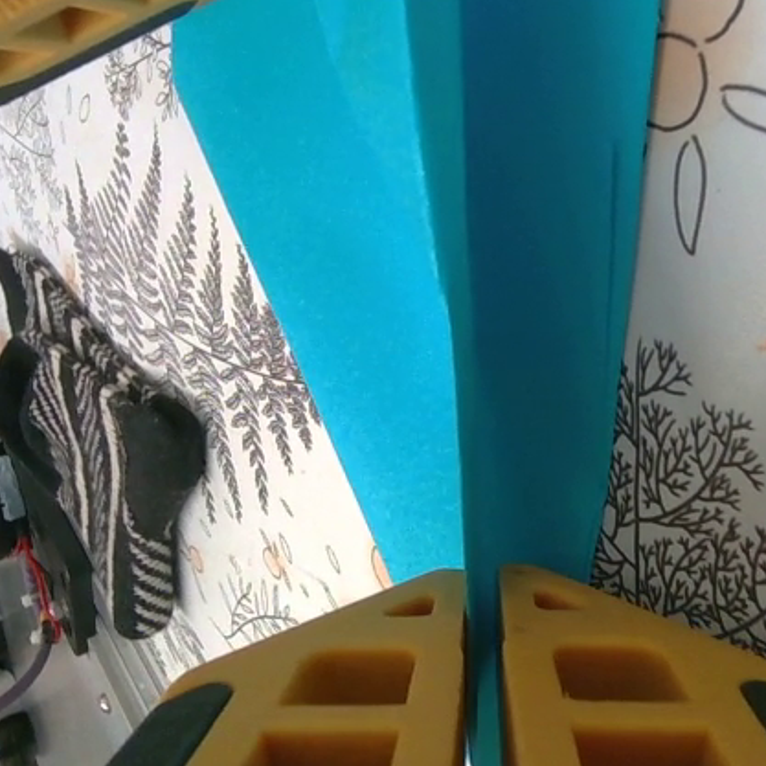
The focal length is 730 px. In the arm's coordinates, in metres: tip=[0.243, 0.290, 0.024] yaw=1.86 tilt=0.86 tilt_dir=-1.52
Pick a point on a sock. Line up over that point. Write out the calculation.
Sock: at (129, 458)
Where the gripper would land: (536, 572)
Offset right in the picture ≈ -0.136 m
Offset up in the picture ≈ -0.024 m (measured in the arm's xy plane; from this camera angle, the point appears above the landing spot)
Picture right, in the arm's axes = (cos(yaw), sin(yaw)) = (cos(1.86), sin(1.86)) = (-0.285, 0.958)
Picture up, in the arm's axes = (-sin(yaw), cos(yaw)) = (-0.958, -0.285)
Move = offset right × picture right + offset up × picture up = -0.136 × (-0.285, 0.958) + (-0.024) × (-0.958, -0.285) = (0.062, -0.123) m
Goal = tip + move = (0.243, 0.290) + (0.062, -0.123) = (0.305, 0.167) m
Distance to move = √(0.062² + (-0.123)²) = 0.138 m
Lined up to begin with (within 0.02 m)? 0.138 ≥ 0.02, so no
